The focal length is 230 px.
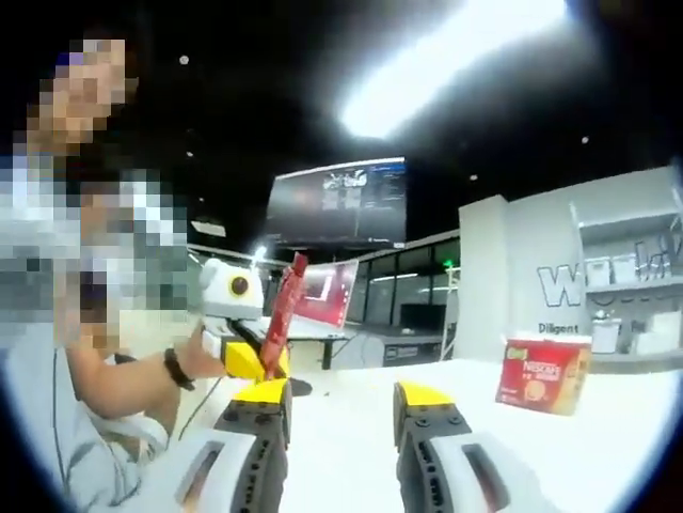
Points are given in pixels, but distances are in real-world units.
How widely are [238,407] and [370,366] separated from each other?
2404 mm

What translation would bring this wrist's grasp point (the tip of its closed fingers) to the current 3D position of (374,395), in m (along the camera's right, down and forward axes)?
(0.066, 0.238, 0.374)

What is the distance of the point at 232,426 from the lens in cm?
6.1

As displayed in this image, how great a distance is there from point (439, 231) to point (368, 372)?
134.43 inches

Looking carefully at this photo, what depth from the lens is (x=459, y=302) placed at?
2.60m

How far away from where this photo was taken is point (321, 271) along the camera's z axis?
2.916 ft

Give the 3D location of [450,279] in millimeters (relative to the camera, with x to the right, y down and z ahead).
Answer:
(1277, 28, 2466)

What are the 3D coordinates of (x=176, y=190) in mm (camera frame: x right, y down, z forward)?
(-2873, -1493, 2913)

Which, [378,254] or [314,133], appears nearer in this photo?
[314,133]

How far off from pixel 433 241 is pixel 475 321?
1936mm

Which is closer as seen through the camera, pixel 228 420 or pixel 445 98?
pixel 228 420

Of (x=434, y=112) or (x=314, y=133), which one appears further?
(x=314, y=133)

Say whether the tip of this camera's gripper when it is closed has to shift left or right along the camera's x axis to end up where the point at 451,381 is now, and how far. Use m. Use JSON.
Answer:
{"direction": "right", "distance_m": 0.353}

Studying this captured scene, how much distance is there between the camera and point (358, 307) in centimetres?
545.1

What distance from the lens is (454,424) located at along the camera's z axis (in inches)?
2.47

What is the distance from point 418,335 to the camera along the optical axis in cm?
244.9

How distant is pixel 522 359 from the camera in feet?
1.25

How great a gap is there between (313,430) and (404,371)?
1.810ft

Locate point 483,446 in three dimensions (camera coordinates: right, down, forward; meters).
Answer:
(0.044, 0.053, 0.045)

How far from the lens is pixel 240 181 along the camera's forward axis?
9.117 feet

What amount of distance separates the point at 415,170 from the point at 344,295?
2.18 m

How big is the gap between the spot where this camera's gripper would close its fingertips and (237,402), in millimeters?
75

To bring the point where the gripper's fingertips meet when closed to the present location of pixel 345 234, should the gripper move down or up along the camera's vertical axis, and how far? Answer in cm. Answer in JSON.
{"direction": "up", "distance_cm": 20.2}

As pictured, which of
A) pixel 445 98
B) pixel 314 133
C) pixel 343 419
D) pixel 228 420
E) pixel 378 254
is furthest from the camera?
pixel 378 254

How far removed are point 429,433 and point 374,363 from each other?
93.56 inches

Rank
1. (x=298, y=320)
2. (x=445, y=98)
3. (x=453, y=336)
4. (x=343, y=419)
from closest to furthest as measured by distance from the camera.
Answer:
(x=343, y=419), (x=298, y=320), (x=445, y=98), (x=453, y=336)

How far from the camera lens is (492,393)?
47.8cm
